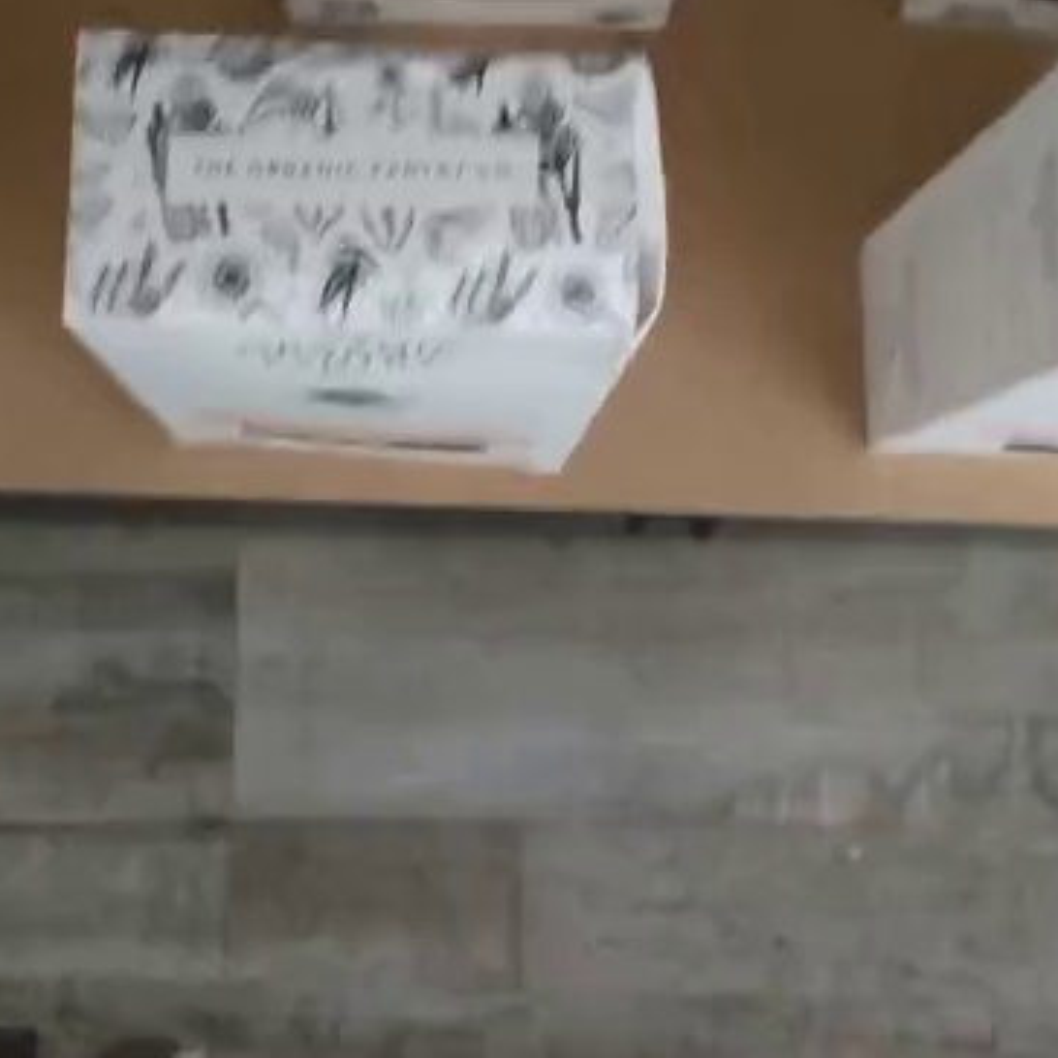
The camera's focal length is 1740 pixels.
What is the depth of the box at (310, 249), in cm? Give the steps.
Actual span ~ 12.2 cm
Endpoints: (71, 239), (663, 266)
Span in pixels = sqrt((663 - 71)**2 + (266 - 239)**2) = 593 px
Distance = focal length * actual span / span in pixels = 1740 * 12.2 / 593 = 35.8 cm
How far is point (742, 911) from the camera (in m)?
0.574
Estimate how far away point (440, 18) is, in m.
0.549
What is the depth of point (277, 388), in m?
0.416
